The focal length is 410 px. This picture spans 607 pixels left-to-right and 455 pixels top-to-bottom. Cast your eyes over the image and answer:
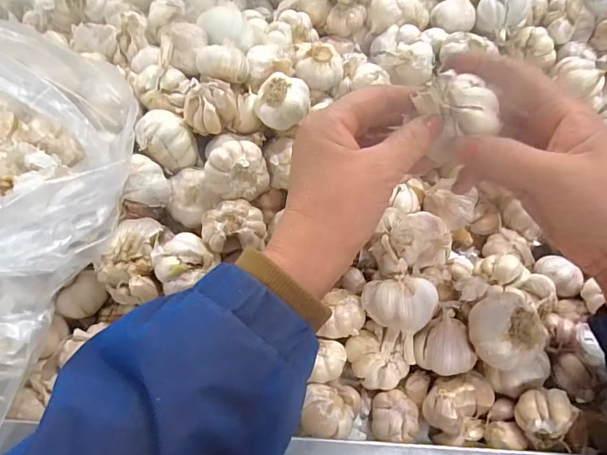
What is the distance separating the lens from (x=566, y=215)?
216mm

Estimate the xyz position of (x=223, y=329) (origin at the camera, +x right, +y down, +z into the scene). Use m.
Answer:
(-0.037, 0.048, 0.196)

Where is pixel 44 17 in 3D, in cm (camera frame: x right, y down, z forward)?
(-27.0, -21.9, 44.3)

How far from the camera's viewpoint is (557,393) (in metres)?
0.265

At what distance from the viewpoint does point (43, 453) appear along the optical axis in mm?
180

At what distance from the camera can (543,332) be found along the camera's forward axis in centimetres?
30.7

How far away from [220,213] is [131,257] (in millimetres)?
68

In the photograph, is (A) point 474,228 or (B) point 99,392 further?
(A) point 474,228

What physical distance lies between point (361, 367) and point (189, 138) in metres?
0.220

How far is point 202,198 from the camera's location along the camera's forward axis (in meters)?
0.323

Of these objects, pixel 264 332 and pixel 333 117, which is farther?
pixel 333 117

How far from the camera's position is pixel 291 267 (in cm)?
21.3

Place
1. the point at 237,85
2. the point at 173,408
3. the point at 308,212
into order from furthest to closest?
the point at 237,85 > the point at 308,212 > the point at 173,408

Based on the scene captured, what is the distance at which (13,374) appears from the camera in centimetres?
25.4

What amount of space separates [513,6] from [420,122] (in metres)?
0.240

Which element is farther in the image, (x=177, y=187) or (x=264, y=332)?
(x=177, y=187)

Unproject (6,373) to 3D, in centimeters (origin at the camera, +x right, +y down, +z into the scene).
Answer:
(-17.7, 8.7, 25.3)

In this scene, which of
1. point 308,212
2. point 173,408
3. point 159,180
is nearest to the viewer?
point 173,408

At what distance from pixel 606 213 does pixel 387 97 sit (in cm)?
13.1

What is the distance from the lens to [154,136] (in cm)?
32.2

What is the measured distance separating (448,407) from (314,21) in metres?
0.357

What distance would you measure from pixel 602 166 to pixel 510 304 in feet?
0.362

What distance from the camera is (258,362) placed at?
0.639 feet
